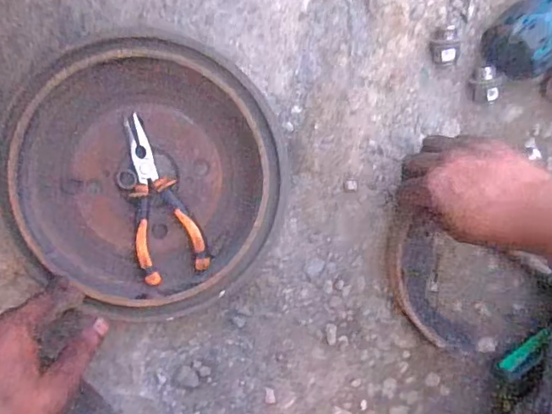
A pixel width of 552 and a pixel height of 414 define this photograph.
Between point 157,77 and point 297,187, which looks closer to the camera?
point 157,77

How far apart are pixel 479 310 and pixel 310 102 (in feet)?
0.90

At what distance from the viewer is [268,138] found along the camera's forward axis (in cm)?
44.0

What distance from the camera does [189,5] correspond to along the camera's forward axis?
472mm

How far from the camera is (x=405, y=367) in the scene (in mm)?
534

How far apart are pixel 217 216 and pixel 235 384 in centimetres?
17.0

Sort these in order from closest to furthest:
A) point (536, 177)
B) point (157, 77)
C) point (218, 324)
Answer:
1. point (536, 177)
2. point (157, 77)
3. point (218, 324)

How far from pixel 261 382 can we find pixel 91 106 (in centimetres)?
31.1

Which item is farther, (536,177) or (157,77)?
(157,77)

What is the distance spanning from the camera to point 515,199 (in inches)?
14.72

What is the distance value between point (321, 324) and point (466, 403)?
6.81 inches

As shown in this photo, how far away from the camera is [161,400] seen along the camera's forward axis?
0.49 meters

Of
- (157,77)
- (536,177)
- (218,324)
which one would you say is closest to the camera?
(536,177)

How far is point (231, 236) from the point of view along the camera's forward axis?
479mm

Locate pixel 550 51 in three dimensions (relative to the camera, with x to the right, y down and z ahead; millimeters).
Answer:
(241, -136, 468)

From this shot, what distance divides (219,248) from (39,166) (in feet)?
0.57

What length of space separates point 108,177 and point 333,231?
0.22 metres

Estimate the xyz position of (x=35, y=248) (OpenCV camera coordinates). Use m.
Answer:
(-0.198, 0.034, 0.417)

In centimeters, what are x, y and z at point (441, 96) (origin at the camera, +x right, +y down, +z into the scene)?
(16.4, -10.9, 52.3)

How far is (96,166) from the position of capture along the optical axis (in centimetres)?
46.0

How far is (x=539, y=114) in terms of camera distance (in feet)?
1.75

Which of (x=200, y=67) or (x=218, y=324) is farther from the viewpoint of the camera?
(x=218, y=324)

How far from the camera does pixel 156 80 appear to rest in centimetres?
45.9
